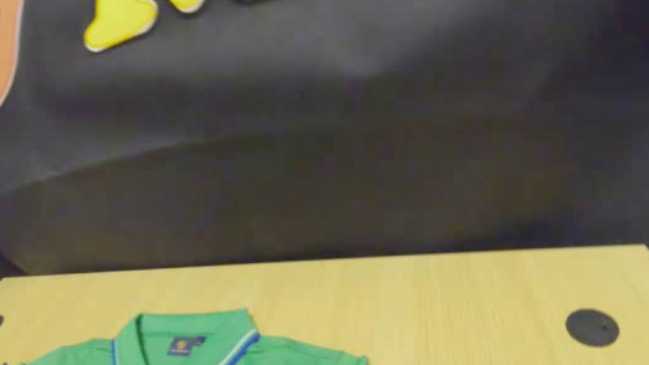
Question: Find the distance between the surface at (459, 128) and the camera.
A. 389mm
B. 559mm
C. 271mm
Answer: A. 389mm

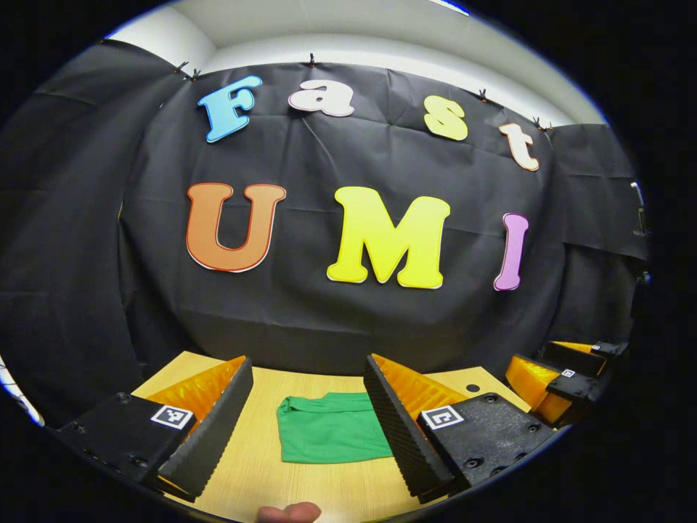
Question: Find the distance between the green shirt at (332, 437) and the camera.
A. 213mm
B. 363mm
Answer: B. 363mm

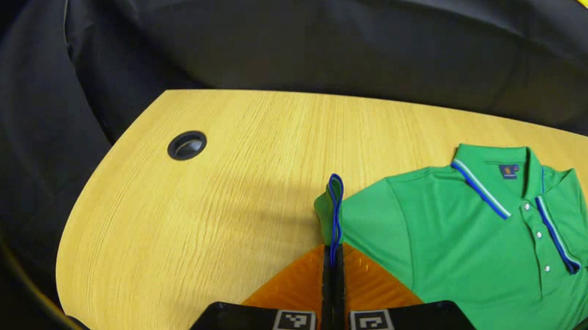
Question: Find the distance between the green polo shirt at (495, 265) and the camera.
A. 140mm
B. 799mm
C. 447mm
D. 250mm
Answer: A. 140mm

